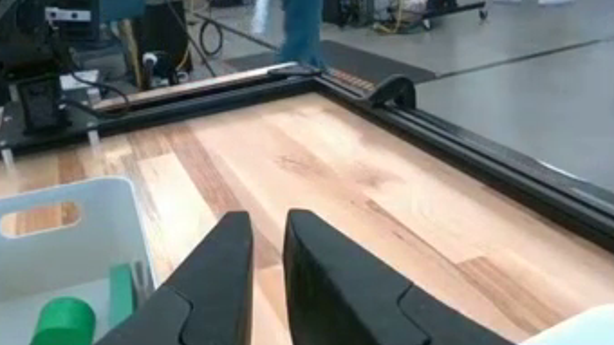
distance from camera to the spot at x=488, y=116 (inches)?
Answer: 120.5 in
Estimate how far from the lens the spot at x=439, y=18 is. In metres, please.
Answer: 5.042 m
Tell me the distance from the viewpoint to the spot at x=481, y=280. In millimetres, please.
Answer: 407 mm
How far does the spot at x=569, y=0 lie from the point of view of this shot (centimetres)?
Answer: 525.9 cm
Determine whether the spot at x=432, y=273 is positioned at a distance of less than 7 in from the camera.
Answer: no
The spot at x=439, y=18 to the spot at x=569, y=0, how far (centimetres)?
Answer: 114.1 cm
